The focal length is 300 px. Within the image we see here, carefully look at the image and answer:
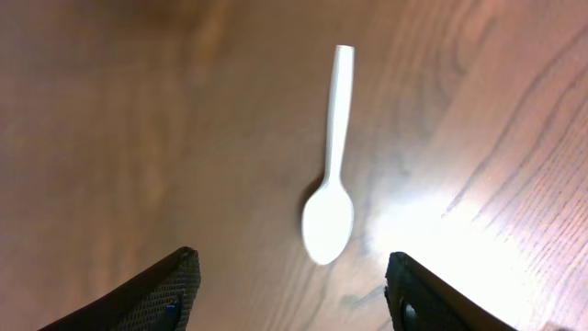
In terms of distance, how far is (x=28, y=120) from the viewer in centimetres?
23.2

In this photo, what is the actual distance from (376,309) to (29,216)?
311 millimetres

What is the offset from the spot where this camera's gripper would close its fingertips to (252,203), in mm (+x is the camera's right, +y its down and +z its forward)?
(-32, -2, 151)

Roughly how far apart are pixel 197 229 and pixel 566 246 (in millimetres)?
314

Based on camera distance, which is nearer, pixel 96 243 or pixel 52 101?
pixel 52 101

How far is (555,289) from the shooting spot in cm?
26.2

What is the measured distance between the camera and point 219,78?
22.4 cm

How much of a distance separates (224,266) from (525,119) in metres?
0.27

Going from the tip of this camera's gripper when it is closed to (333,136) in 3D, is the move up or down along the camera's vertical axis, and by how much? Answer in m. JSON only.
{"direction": "up", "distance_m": 0.056}

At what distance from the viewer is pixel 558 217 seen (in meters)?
0.25

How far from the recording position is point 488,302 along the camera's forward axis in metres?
0.27

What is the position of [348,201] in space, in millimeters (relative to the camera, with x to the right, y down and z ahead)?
(46, 30, 241)

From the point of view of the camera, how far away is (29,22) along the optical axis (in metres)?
0.22

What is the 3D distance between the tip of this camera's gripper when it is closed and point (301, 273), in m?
0.18

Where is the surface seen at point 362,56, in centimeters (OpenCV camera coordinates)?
(5.2, -7.9, 21.9)

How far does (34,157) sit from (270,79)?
7.91 inches

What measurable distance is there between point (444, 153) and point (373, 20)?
11.5cm

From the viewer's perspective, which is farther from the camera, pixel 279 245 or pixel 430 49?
pixel 279 245

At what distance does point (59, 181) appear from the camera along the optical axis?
243 mm

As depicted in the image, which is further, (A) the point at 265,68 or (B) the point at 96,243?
(B) the point at 96,243

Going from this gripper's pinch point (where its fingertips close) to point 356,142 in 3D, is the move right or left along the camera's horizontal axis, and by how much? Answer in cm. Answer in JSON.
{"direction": "right", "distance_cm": 5.2}

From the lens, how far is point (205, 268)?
0.26 meters

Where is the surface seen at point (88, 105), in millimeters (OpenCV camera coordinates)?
(-157, -45, 229)

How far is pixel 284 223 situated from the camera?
0.25 m

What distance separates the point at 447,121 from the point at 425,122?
0.02 meters
